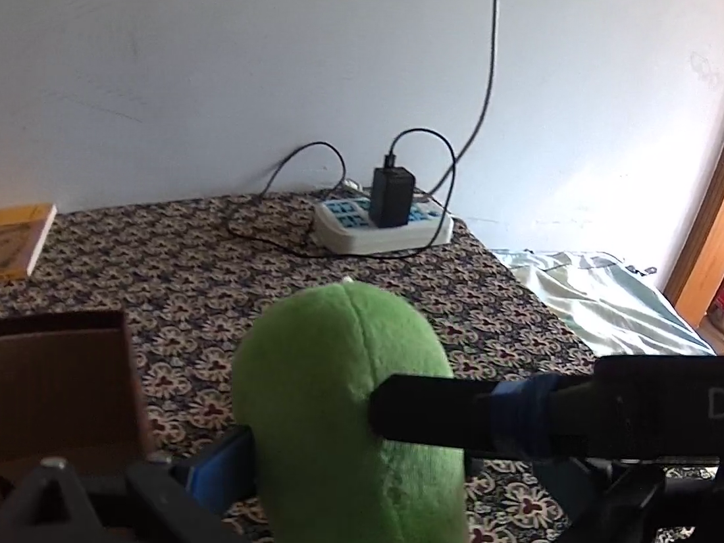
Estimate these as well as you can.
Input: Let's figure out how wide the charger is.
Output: 4.9 cm
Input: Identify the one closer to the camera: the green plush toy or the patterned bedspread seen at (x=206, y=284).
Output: the green plush toy
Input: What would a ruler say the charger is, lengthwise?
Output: 7.3 cm
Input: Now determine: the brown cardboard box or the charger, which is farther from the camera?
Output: the charger
